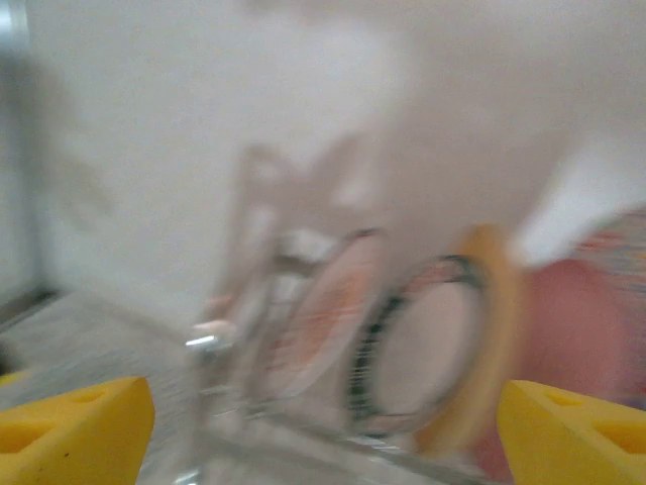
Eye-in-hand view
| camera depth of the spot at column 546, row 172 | 46.4 cm. |
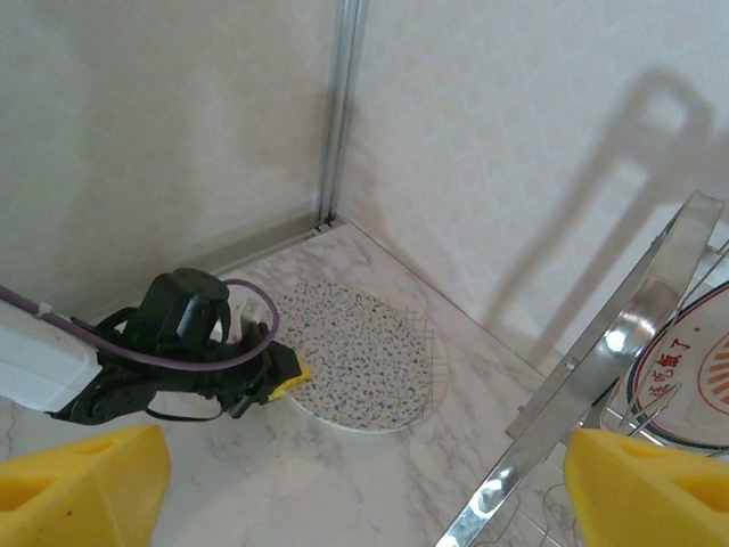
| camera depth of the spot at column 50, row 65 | 47.3 cm. |
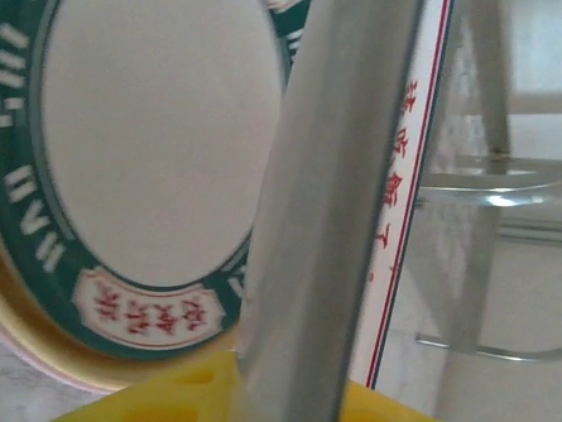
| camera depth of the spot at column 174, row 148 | 19.3 cm. |
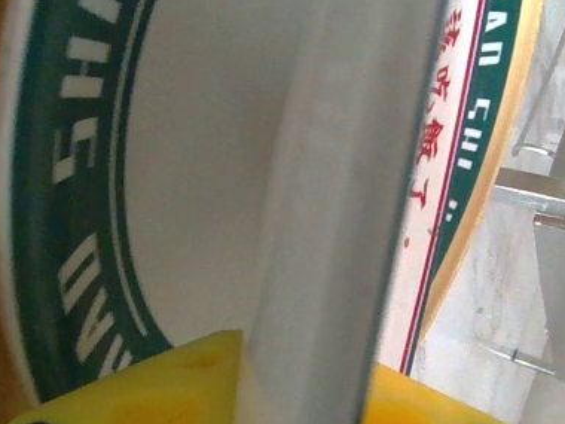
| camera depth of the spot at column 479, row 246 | 36.3 cm. |
